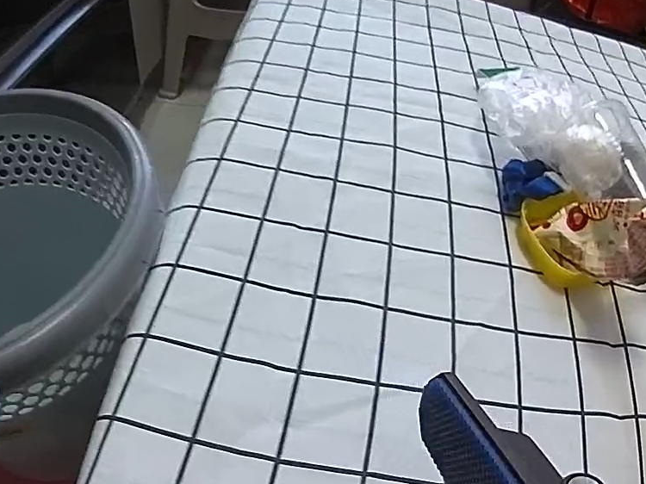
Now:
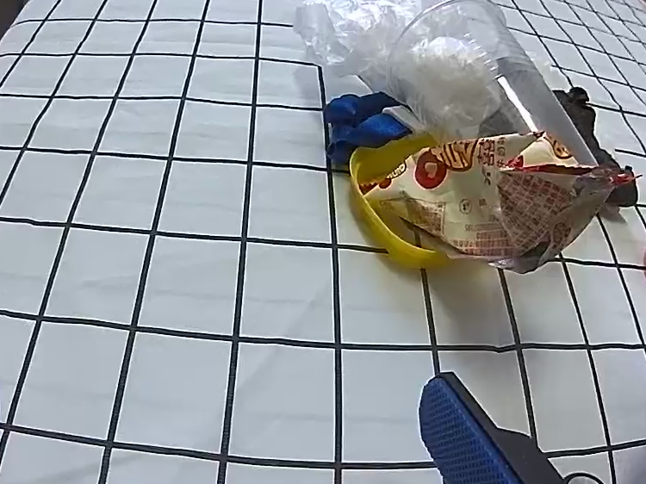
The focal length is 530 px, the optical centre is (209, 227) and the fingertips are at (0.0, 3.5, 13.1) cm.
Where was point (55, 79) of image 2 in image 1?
[288, 116]
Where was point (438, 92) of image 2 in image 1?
[582, 164]
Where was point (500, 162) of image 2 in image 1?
[627, 215]
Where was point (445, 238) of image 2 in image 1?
[584, 265]
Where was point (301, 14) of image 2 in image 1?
[483, 93]
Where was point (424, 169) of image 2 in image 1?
[572, 217]
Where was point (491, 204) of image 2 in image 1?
[618, 243]
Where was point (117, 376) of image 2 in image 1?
[377, 338]
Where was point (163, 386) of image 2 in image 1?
[407, 345]
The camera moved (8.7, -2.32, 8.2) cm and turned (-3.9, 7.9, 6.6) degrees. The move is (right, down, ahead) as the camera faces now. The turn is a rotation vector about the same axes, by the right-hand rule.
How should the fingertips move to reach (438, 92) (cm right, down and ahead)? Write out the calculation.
In image 1: (582, 164)
Lens distortion: too large to triangulate
Estimated depth ≈ 21.8 cm
Right of the camera ≈ 10.3 cm
Down from the camera ≈ -6.1 cm
From the fingertips = (right, down, depth) - fingertips = (10.3, -6.1, 21.8) - (0.0, 3.5, 13.1) = (10.3, -9.6, 8.7) cm
Between the fingers? no
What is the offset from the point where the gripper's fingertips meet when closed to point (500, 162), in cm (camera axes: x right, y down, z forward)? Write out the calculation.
In image 1: (627, 215)
Lens distortion: too large to triangulate
Estimated depth ≈ 16.2 cm
Right of the camera ≈ 10.0 cm
Down from the camera ≈ -2.2 cm
From the fingertips = (right, down, depth) - fingertips = (10.0, -2.2, 16.2) - (0.0, 3.5, 13.1) = (10.0, -5.7, 3.1) cm
Between the fingers? no
